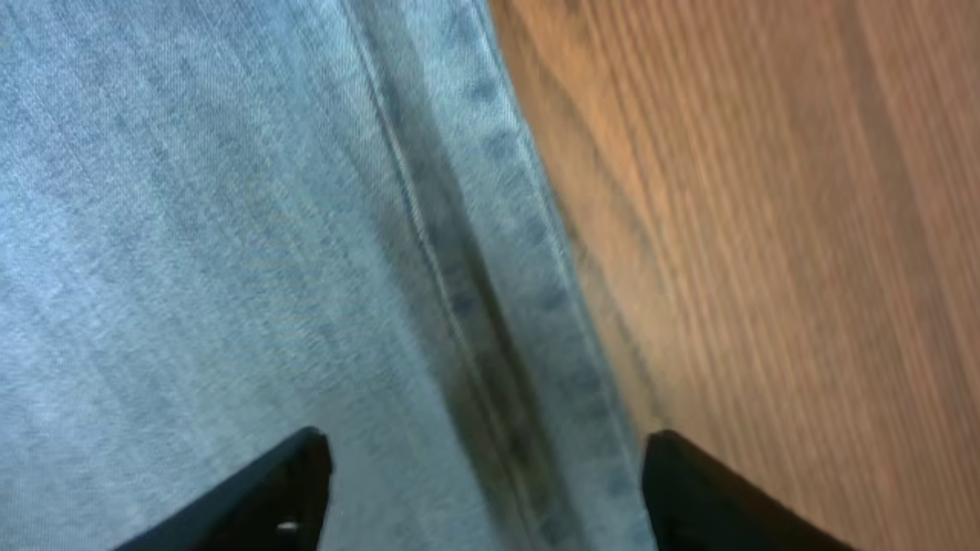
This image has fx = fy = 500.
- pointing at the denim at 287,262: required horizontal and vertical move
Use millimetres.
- The lateral and vertical move bringing the gripper in line with the denim at 287,262 is 61 mm to the left and 11 mm up.
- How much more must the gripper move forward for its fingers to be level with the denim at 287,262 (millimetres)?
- Only counting the approach direction, the denim at 287,262 is forward of the fingertip plane by 67 mm.
